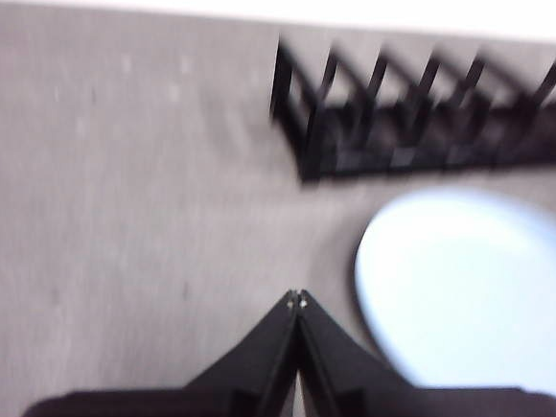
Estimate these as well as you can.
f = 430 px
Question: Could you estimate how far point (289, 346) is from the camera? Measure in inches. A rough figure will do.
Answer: It's about 4 inches away.

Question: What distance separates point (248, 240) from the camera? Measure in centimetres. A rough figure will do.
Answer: Maybe 32 centimetres.

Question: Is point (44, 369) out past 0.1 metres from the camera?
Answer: Yes

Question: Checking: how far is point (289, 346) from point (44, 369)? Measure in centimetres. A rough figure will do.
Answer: roughly 18 centimetres

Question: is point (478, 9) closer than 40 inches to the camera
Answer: Yes

